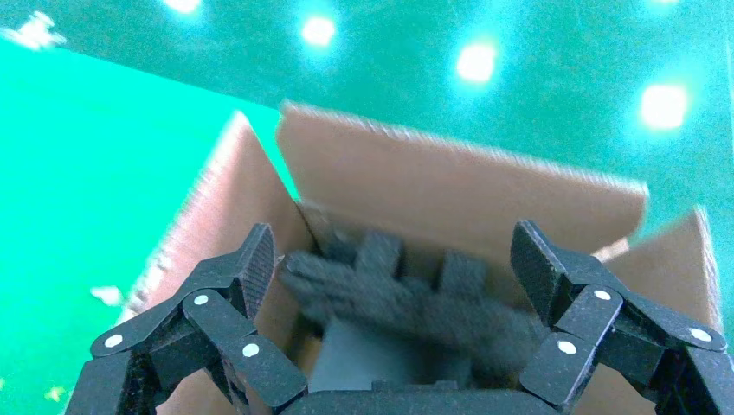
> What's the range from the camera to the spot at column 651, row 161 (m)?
0.429 m from the camera.
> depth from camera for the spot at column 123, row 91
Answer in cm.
It's roughly 50.1 cm from the lens.
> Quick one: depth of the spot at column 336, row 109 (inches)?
Its depth is about 19.0 in.
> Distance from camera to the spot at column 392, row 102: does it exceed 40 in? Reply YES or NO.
NO
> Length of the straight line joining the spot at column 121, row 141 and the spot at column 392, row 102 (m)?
roughly 0.347 m
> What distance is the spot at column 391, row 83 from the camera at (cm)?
I'd estimate 49.2 cm.
